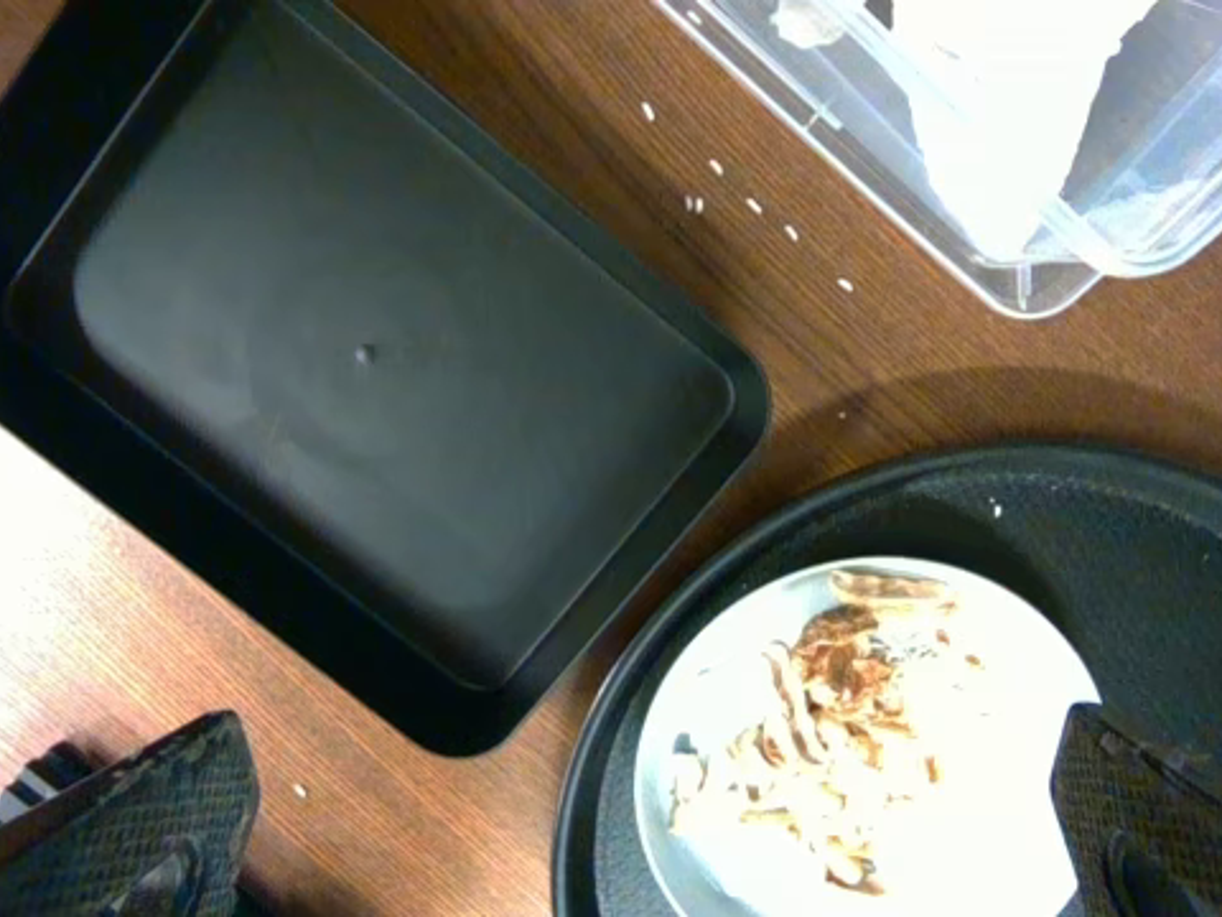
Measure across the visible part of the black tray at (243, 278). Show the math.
Actual size: about 28.0 cm
Edge pixels: (9, 94), (641, 580)
Size in the image = sqrt((641 - 9)^2 + (580 - 94)^2) = 797 px
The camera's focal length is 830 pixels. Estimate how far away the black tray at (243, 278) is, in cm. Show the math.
Distance = focal length * actual size / size in the image = 830 * 28.0 / 797 = 29.2 cm
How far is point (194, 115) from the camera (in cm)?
31.3
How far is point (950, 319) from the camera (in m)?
0.321
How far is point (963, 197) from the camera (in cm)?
30.5
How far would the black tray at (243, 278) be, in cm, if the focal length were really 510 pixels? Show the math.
Distance = focal length * actual size / size in the image = 510 * 28.0 / 797 = 17.9 cm
